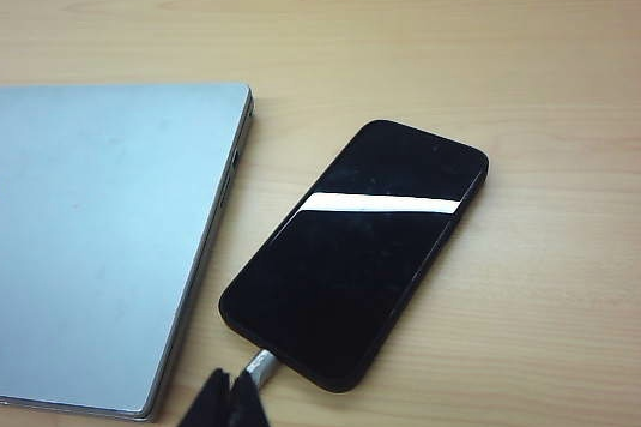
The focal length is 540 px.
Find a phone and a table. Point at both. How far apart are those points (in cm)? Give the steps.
Phone: pixel (356, 250), depth: about 28.1 cm
Table: pixel (567, 29), depth: about 40.6 cm
Gap across the image: about 22.7 cm
Depth gap = 40.6 - 28.1 = 12.5 cm
Total distance = sqrt(gap across the image^2 + depth gap^2) = sqrt(22.7^2 + 12.5^2) = 25.9 cm
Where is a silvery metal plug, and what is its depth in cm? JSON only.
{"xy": [260, 367], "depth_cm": 25.0}
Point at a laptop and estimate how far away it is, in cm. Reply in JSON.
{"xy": [62, 257], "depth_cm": 29.5}
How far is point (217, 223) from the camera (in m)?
0.32
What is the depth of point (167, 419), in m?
0.25
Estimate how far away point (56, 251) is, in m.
0.30
